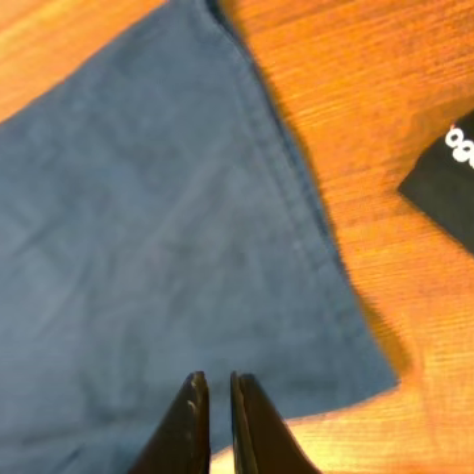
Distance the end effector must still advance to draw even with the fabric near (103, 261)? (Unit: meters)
0.168

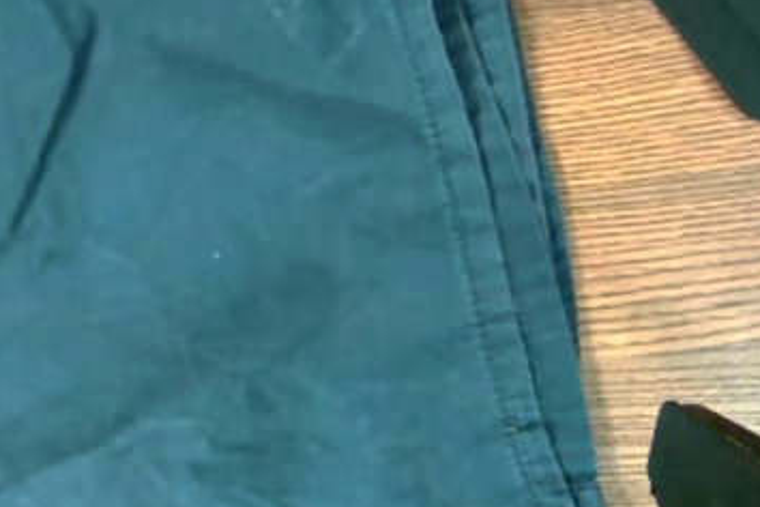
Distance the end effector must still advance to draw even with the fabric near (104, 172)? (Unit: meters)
0.140

